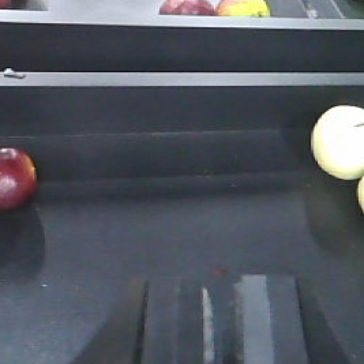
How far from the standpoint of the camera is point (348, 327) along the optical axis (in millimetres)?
608

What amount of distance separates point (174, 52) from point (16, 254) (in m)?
0.327

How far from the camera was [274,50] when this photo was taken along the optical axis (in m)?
0.843

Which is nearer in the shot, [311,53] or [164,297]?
[164,297]

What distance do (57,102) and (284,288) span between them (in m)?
0.625

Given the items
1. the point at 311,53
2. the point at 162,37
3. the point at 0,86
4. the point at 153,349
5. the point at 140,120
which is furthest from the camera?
the point at 311,53

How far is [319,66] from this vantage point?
87.6cm

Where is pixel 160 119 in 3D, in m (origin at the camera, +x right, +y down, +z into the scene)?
(-0.025, -0.070, 0.747)

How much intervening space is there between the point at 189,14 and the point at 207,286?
374 mm

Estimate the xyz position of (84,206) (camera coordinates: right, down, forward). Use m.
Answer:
(-0.096, 0.024, 0.672)

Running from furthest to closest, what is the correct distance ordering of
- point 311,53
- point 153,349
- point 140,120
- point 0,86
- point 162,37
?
point 311,53 > point 162,37 > point 140,120 > point 0,86 > point 153,349

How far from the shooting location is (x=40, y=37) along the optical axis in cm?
77.1

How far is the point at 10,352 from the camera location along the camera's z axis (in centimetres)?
55.3

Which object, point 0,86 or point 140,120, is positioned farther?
point 140,120

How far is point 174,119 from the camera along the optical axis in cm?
75.1

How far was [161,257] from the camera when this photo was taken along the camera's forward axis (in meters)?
0.641

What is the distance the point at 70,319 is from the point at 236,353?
19.94 inches

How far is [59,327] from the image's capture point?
0.574 meters

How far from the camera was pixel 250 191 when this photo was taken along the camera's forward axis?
71.7 centimetres

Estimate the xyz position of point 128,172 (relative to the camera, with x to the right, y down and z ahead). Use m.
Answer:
(-0.056, -0.010, 0.714)

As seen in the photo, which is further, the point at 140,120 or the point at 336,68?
the point at 336,68

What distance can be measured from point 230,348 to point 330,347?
1.5 cm

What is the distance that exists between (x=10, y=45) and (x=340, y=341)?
479mm
